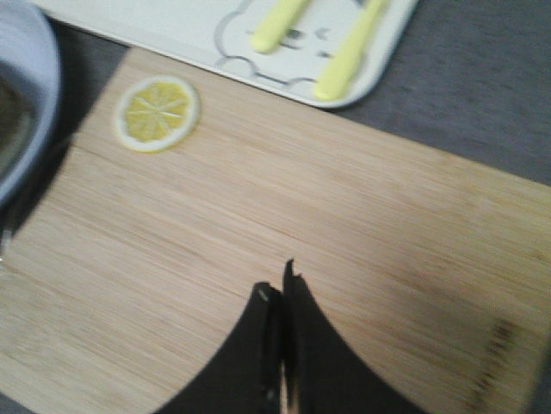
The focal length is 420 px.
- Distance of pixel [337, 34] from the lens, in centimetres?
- Around 31.1 centimetres
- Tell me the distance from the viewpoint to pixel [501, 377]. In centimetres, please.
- Around 22.8 centimetres
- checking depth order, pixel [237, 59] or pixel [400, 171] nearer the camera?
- Pixel [400, 171]
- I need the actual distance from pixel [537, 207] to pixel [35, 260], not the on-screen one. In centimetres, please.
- Around 31.1 centimetres
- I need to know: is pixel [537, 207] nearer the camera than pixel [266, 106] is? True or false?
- True
